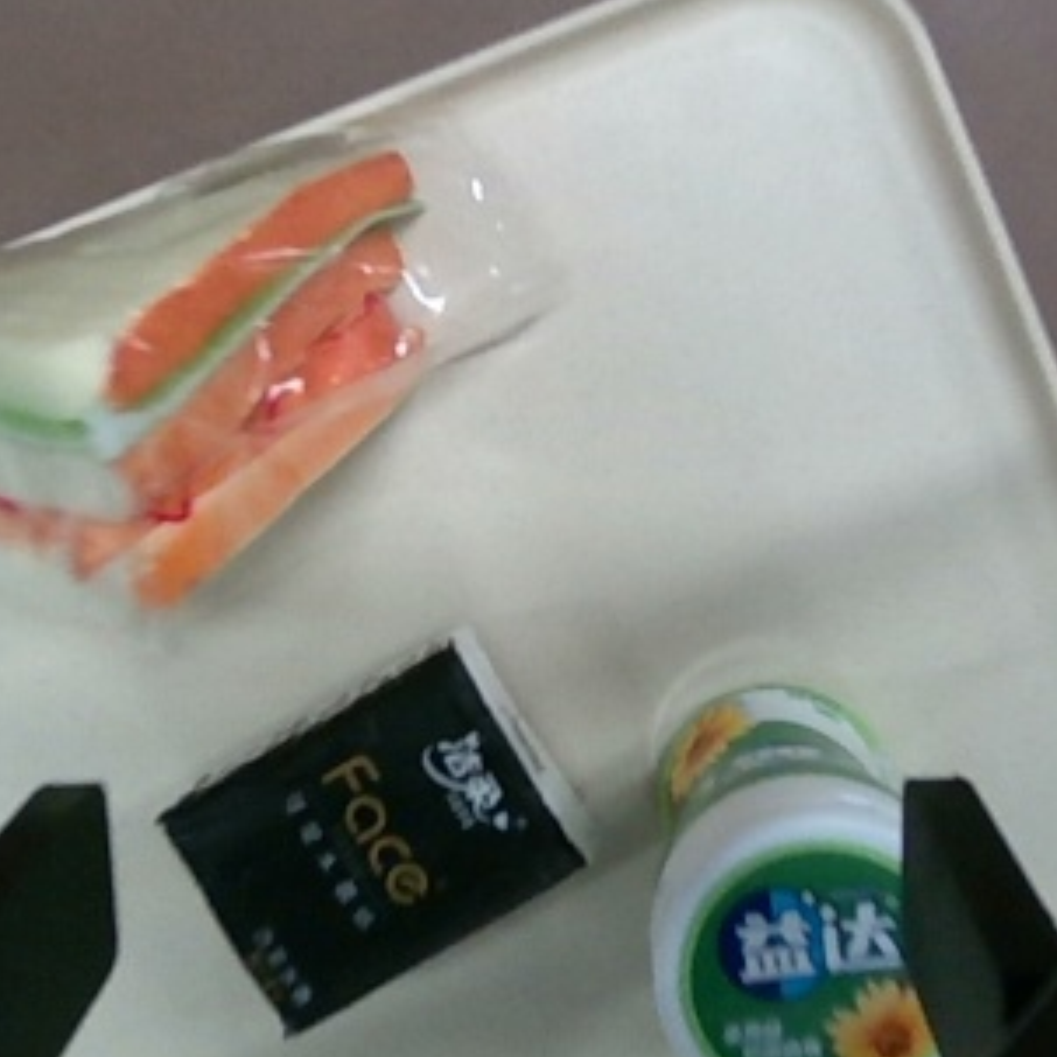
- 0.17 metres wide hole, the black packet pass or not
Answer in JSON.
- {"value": true}
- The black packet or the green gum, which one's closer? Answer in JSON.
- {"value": "green gum"}
